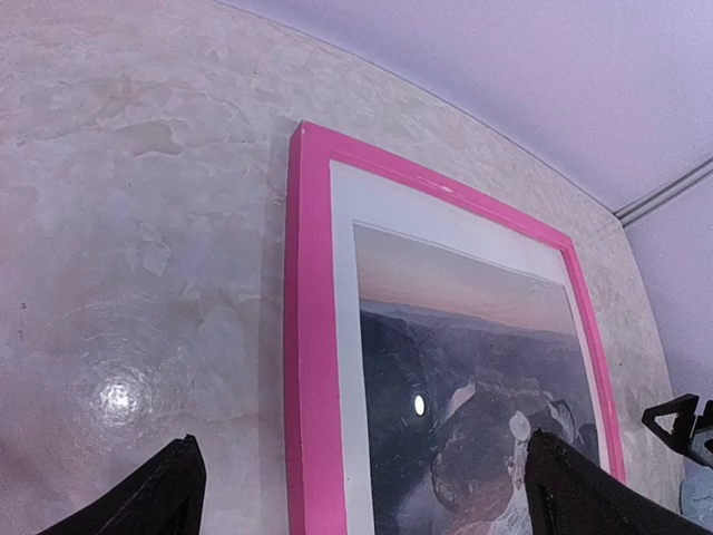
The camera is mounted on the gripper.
Operator: Find the depth of pixel (529,109).
[1] 170 mm
[2] 468 mm
[3] 776 mm
[4] 282 mm
Robot: [2] 468 mm
Operator: Range to pixel (599,256)?
[1] 2172 mm
[2] 1042 mm
[3] 500 mm
[4] 4527 mm
Robot: [3] 500 mm
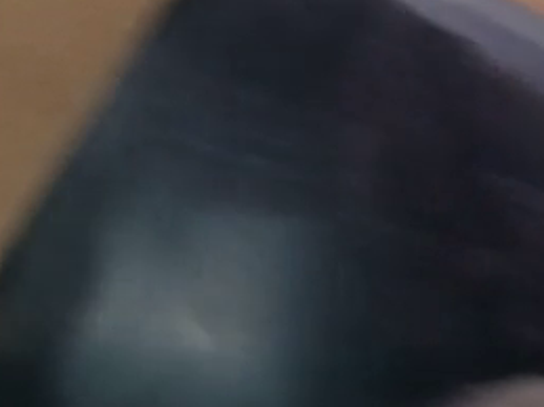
Operator: Find the depth of pixel (171,326).
[1] 281 mm
[2] 173 mm
Robot: [2] 173 mm
Operator: Range to pixel (127,68)?
[1] 112 mm
[2] 185 mm
Robot: [2] 185 mm
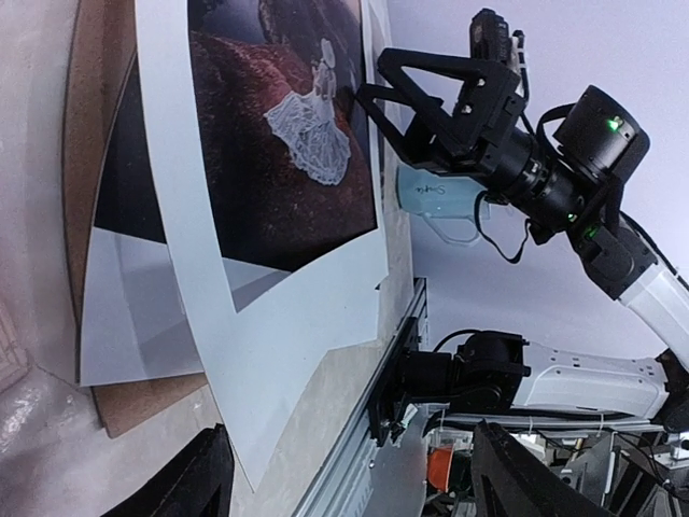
Operator: Find the depth of pixel (459,417).
[1] 241 mm
[2] 407 mm
[3] 143 mm
[4] 686 mm
Robot: [4] 686 mm
Operator: Range to pixel (220,42)?
[1] 560 mm
[2] 148 mm
[3] 288 mm
Robot: [2] 148 mm
